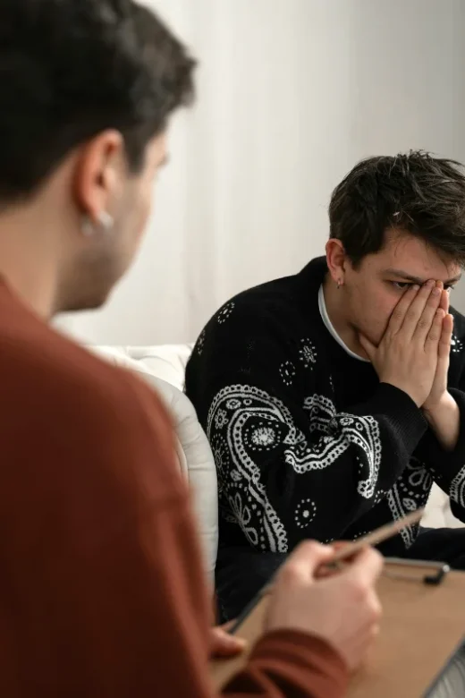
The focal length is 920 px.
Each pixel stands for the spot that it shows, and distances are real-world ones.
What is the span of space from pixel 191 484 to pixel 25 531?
85 centimetres

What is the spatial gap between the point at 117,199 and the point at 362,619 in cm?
35

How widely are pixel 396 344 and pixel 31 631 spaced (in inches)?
41.7

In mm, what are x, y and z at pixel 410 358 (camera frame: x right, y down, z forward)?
(288, 15, 1480)

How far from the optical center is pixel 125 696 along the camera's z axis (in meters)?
0.53

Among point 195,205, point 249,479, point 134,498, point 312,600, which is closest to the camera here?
point 134,498

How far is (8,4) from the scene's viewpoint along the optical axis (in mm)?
553

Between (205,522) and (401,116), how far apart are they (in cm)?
177

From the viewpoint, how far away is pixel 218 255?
2359 mm

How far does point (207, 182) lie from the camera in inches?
90.3

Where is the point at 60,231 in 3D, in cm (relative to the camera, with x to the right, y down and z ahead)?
(-11, -8, 59)

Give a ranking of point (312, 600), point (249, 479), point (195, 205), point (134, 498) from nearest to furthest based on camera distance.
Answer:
point (134, 498), point (312, 600), point (249, 479), point (195, 205)

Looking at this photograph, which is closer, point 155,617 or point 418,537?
point 155,617

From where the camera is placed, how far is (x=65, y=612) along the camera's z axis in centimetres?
51

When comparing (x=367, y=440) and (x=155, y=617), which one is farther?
(x=367, y=440)

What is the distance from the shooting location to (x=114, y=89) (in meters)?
0.58

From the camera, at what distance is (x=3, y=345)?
52cm

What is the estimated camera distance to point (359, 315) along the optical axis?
1.51 metres

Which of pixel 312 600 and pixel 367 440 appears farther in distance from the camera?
pixel 367 440

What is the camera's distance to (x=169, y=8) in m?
2.12

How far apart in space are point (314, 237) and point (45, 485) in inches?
84.9

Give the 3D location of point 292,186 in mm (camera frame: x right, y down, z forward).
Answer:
(167, -448, 2531)

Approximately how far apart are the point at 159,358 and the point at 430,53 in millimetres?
1545
